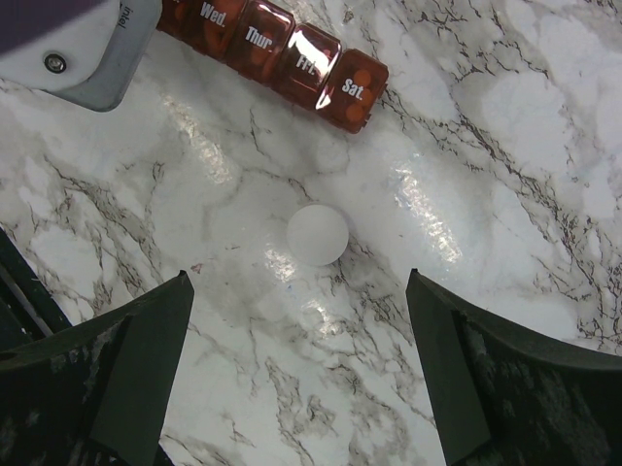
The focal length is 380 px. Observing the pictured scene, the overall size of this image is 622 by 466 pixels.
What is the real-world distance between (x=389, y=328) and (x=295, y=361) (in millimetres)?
69

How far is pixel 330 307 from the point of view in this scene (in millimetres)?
255

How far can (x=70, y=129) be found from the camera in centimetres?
24.9

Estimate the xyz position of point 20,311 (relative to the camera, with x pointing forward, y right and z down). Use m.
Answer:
(0.283, -0.220, 0.057)

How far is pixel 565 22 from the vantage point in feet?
0.688

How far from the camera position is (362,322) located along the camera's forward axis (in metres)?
0.255

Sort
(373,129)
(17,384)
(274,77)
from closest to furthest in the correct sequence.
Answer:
(17,384)
(274,77)
(373,129)

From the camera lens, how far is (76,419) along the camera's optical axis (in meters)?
0.077

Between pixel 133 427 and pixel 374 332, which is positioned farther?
pixel 374 332

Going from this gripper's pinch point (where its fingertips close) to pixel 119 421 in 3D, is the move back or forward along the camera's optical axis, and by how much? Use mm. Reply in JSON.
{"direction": "back", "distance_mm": 55}

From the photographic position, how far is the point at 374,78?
20.3 cm

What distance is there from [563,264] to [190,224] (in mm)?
240

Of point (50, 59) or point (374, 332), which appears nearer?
point (50, 59)

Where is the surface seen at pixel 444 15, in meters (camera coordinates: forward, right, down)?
(0.215, 0.074, -0.125)

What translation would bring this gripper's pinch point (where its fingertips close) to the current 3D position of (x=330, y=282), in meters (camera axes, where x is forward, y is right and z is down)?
(0.103, 0.017, 0.012)

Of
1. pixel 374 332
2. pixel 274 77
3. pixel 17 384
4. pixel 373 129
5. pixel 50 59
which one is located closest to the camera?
pixel 17 384

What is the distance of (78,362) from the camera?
78 millimetres

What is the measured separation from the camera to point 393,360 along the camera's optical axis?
10.17 inches

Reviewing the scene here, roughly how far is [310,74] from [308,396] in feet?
0.694

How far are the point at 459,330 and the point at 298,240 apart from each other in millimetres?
152

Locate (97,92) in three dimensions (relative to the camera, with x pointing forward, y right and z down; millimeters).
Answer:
(113, -65, -43)

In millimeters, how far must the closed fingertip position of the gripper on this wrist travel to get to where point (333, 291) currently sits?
107

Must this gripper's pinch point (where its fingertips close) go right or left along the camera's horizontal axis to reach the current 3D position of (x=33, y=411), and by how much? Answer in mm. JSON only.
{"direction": "left", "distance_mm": 43}

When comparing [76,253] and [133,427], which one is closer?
[133,427]

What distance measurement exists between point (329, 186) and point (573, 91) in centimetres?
15.0

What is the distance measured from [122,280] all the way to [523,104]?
28.1cm

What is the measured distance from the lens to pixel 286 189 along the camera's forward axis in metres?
0.243
